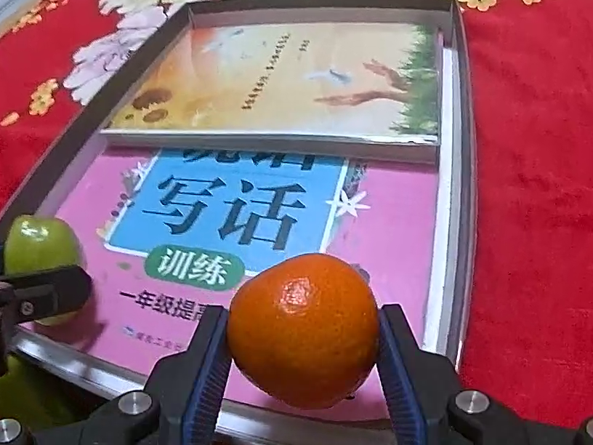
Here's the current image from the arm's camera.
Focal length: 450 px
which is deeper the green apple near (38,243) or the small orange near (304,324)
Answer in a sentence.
I think the green apple.
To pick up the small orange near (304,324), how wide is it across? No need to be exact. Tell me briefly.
About 4 cm, judging by the image.
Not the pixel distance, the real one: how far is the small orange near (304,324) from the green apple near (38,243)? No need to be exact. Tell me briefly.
Estimated: 13 cm.
